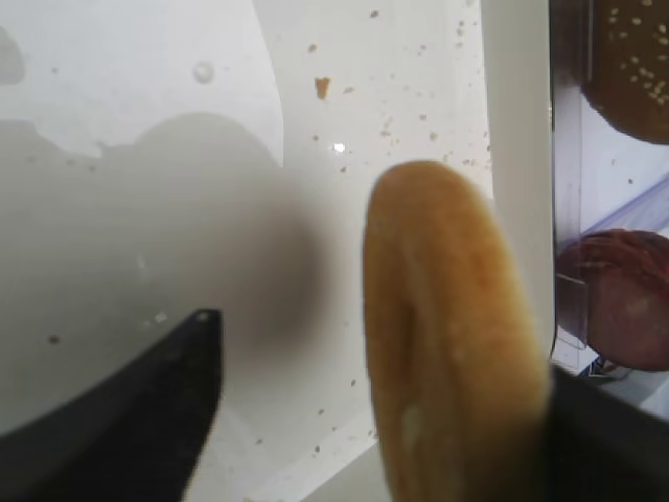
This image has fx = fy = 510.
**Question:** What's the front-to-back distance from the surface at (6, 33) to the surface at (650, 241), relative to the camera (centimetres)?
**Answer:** 12.4 centimetres behind.

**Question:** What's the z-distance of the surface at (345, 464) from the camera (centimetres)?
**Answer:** 22.0 centimetres, roughly.

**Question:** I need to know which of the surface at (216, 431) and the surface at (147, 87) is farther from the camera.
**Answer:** The surface at (216, 431) is farther.

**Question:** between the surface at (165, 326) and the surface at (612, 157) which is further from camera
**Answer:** My answer is the surface at (612, 157).

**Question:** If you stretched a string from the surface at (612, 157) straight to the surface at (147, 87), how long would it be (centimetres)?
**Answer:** approx 25.0 centimetres

